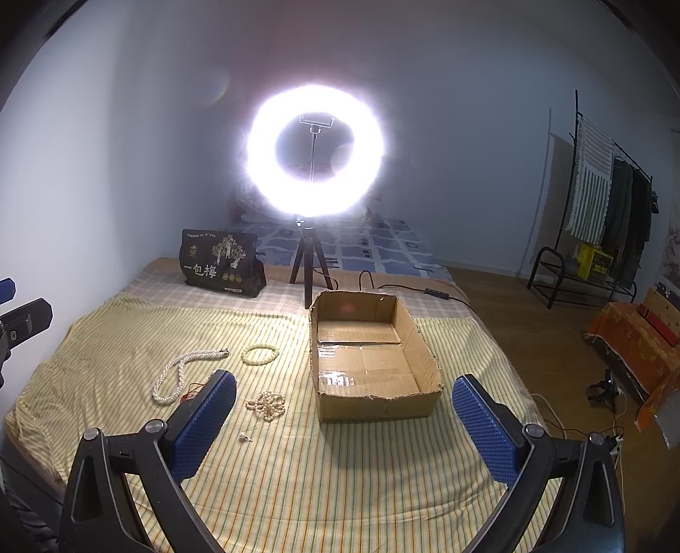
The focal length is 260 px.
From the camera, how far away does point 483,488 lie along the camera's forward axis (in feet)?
0.740

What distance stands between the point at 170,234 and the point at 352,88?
4.801ft

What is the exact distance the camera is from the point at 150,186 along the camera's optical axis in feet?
1.995

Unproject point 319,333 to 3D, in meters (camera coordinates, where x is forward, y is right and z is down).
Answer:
(0.489, -0.042, 0.070)

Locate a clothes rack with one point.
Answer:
(612, 221)

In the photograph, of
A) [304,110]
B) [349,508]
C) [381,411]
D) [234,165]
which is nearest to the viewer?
[349,508]

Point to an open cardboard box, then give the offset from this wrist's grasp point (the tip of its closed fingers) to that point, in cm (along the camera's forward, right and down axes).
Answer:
(370, 362), offset (30.3, 4.7, 7.6)

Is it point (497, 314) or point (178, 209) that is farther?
point (497, 314)

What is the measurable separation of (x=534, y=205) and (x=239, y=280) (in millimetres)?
2225

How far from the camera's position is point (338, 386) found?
0.376 meters

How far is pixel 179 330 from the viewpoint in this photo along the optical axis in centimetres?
45.2

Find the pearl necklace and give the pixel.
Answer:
(179, 375)

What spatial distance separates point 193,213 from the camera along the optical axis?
35.65 inches

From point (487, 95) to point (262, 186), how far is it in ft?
6.305

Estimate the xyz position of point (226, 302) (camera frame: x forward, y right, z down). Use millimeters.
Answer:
(563, -266, 15)

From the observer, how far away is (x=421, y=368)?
1.257 feet

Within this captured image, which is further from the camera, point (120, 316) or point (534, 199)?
point (534, 199)

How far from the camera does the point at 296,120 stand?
44.5 centimetres

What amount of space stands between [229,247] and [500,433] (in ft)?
2.038

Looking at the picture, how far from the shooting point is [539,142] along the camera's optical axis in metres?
1.371
